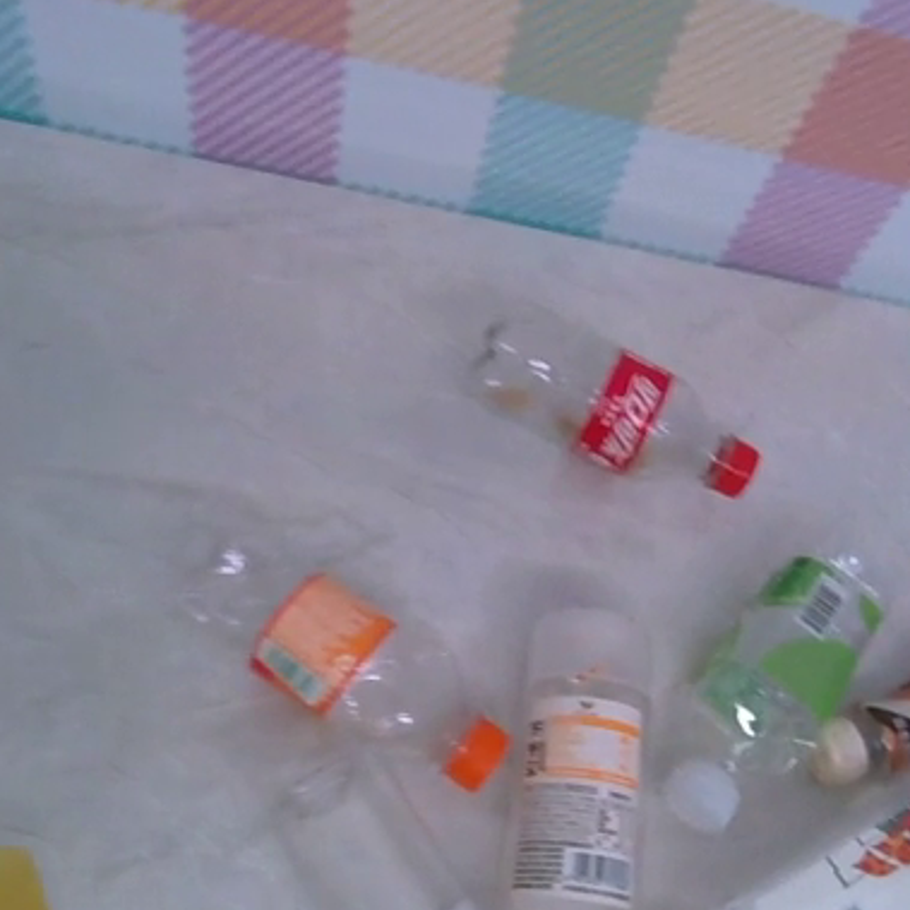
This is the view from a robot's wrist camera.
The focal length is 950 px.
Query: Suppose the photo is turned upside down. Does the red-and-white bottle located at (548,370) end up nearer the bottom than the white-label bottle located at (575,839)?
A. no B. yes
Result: B.
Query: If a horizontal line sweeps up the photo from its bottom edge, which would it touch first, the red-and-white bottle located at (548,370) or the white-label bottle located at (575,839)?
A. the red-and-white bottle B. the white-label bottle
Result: B.
